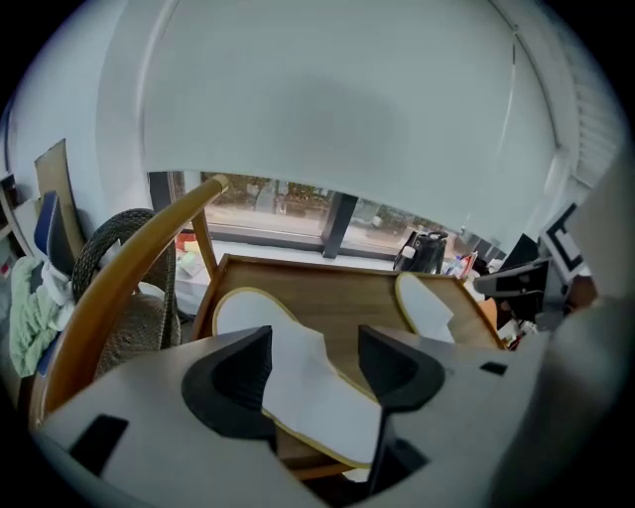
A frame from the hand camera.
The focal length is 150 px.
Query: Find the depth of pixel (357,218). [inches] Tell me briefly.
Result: The camera sees pixel (357,218) at a depth of 39.6 in.
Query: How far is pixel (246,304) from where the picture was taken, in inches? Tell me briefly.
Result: Measured from the camera, pixel (246,304) is 7.4 in away.
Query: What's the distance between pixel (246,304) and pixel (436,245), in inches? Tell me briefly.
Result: The straight-line distance between pixel (246,304) and pixel (436,245) is 35.2 in.
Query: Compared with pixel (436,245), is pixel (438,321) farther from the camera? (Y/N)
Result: N
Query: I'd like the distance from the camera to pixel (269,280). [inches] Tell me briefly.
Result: From the viewpoint of this photo, pixel (269,280) is 9.7 in away.
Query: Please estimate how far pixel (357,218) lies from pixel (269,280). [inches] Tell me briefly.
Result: Taking depth into account, pixel (357,218) and pixel (269,280) are 35.0 in apart.
